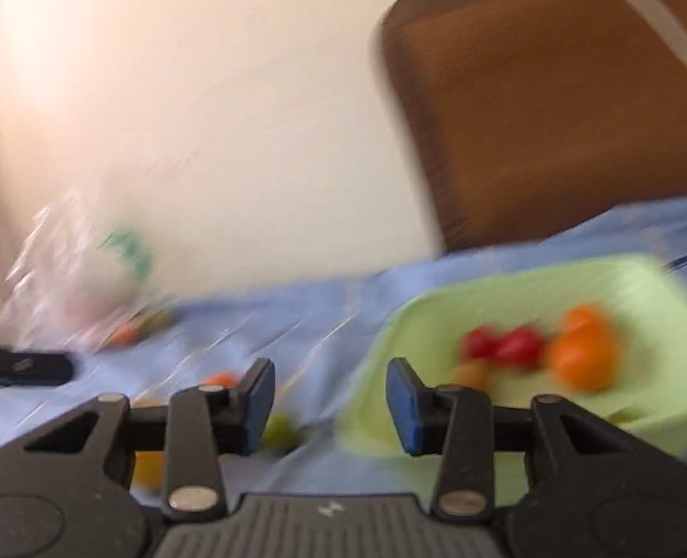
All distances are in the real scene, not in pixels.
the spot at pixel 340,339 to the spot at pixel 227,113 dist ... 30.7 centimeters
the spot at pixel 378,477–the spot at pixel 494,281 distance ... 15.2 centimeters
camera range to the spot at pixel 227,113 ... 51.8 centimeters
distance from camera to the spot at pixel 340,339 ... 42.4 centimeters
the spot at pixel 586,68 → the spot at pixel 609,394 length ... 29.0 centimeters
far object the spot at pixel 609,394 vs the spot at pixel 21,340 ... the spot at pixel 21,340
